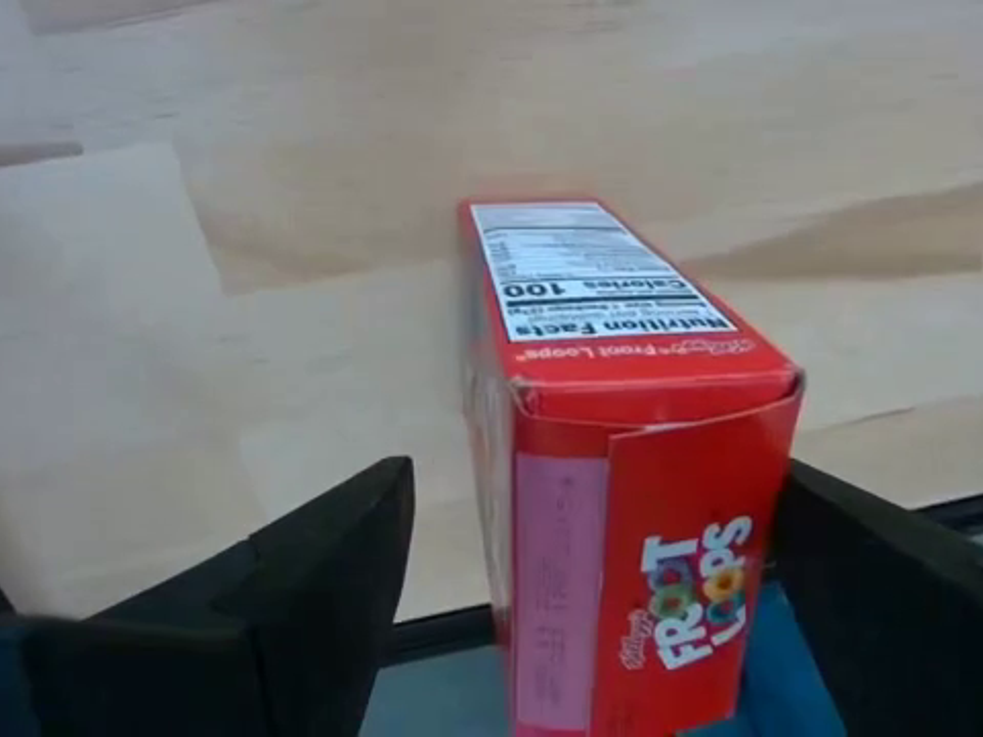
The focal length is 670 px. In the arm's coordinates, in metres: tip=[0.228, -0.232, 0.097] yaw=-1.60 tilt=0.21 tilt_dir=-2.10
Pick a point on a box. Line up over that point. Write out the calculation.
Box: at (635, 396)
Spot straight below the gripper: (597, 489)
Gap right in the image ~ 0.001 m
Gap up in the image ~ 0.024 m
Image right, in the arm's axes = (cos(yaw), sin(yaw)) = (cos(-1.60), sin(-1.60)) = (-0.029, -1.000)
Image up, in the arm's axes = (-sin(yaw), cos(yaw)) = (1.000, -0.029)
Move = gap right * image right + gap up * image up = 0.001 * (-0.029, -1.000) + 0.024 * (1.000, -0.029) = (0.024, -0.002) m
New position = tip + move = (0.228, -0.232) + (0.024, -0.002) = (0.252, -0.234) m
Length of the move = sqrt(0.024**2 + (-0.002)**2) = 0.024 m
Lined up already (within 0.02 m)? 0.024 >= 0.02, so no
